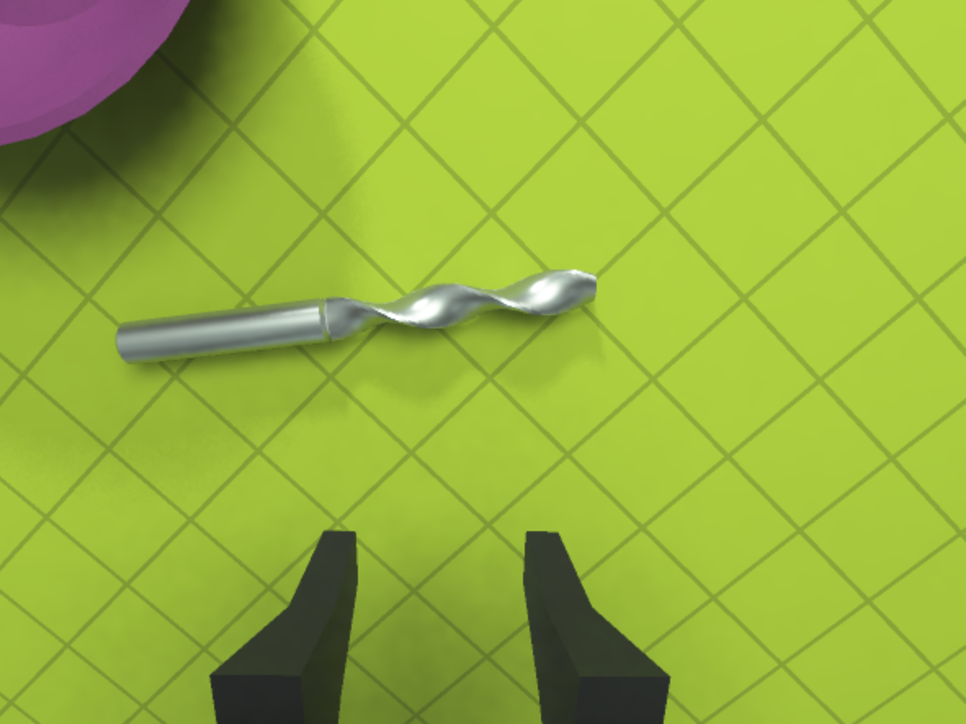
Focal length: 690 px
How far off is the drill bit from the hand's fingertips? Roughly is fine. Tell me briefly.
Looks like 6cm.

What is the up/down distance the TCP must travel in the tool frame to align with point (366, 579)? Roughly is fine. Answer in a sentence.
I'd say 4cm down.

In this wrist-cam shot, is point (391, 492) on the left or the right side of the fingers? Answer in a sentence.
For point (391, 492), it's left.

